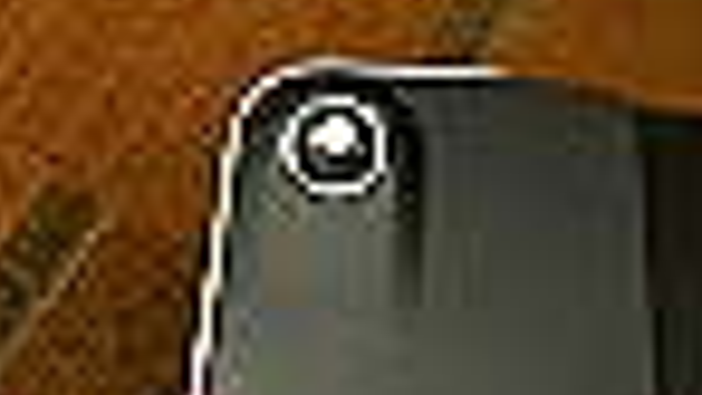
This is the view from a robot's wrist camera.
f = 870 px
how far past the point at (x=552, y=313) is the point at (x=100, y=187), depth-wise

11.3 in

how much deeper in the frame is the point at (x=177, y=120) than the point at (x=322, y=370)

12.1 in

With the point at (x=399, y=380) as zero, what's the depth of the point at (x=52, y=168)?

11.7 in

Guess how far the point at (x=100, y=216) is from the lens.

28.3 in

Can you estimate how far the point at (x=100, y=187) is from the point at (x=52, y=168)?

1.5 in

